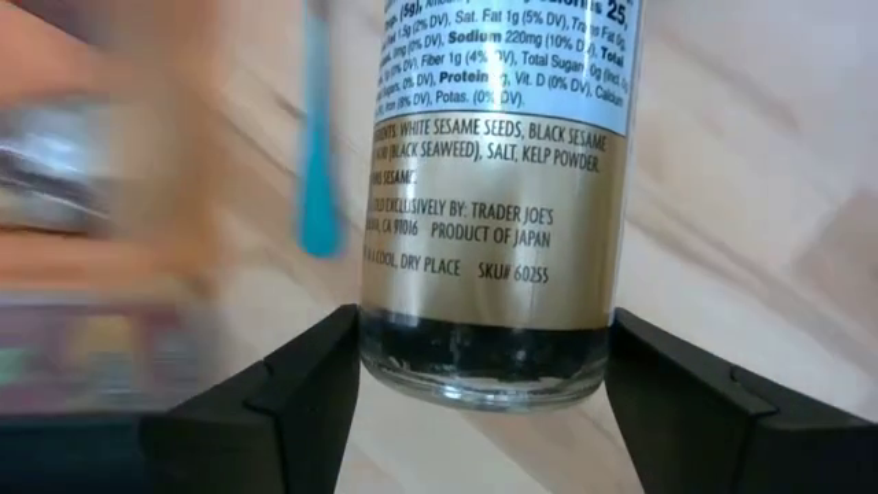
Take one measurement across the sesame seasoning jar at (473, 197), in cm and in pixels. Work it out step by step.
True size ~ 5.2 cm
Edge pixels: (369, 189), (622, 210)
Apparent size = sqrt((622 - 369)**2 + (210 - 189)**2) = 254 px
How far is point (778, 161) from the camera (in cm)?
18.0
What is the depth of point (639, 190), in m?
0.189
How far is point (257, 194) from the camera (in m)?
0.218
